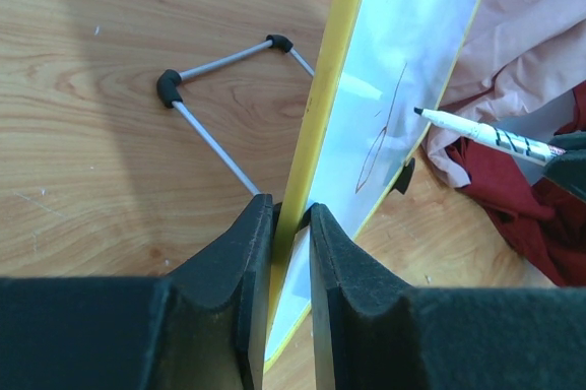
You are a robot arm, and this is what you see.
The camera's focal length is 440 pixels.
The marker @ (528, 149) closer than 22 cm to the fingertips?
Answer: Yes
